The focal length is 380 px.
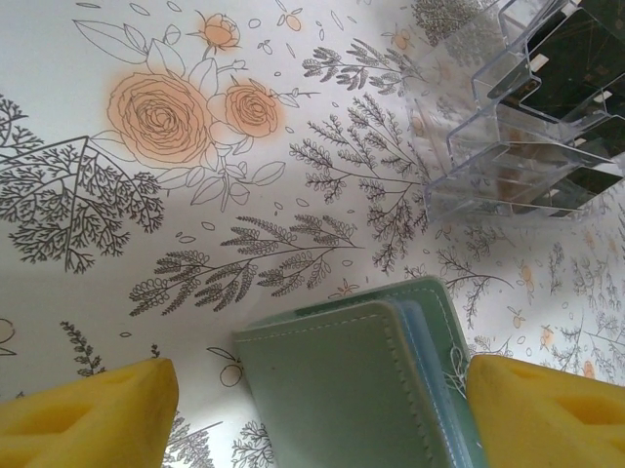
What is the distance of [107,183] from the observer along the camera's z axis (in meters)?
0.134

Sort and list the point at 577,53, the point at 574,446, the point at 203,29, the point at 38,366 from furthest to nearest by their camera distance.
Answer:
the point at 577,53 > the point at 203,29 > the point at 38,366 > the point at 574,446

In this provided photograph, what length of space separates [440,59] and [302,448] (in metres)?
0.273

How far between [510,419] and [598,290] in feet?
1.172

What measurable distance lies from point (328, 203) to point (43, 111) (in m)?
0.119

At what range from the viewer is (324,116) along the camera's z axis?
0.201 metres

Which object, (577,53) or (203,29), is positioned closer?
(203,29)

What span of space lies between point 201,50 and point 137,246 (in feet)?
0.304

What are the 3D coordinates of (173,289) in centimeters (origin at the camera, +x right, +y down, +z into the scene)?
(-5.2, 2.0, 13.8)

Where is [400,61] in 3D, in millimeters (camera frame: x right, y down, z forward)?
(57, -115, 252)

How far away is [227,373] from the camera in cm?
14.2

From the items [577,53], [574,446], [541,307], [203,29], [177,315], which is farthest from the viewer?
[541,307]

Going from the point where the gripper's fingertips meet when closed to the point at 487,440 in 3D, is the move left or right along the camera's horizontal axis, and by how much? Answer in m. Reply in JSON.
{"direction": "right", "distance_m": 0.037}

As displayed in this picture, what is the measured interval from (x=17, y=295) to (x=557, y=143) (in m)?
0.283

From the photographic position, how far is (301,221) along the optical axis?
0.582 ft

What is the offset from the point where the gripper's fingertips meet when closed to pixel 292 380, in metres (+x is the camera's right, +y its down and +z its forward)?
(-0.009, 0.013, 0.028)

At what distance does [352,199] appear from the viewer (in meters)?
0.198

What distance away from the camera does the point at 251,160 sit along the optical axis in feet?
0.555

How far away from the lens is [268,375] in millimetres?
132

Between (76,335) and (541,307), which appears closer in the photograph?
(76,335)

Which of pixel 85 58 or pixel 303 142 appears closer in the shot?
pixel 85 58

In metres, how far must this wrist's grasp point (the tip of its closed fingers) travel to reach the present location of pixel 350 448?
0.032

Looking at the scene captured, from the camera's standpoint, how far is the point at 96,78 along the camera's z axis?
139mm

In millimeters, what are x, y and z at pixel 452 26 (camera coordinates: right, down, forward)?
(111, -168, 305)

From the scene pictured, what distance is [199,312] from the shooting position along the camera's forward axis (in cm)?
14.2

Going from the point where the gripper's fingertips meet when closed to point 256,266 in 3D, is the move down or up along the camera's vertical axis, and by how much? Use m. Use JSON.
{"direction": "up", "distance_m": 0.021}
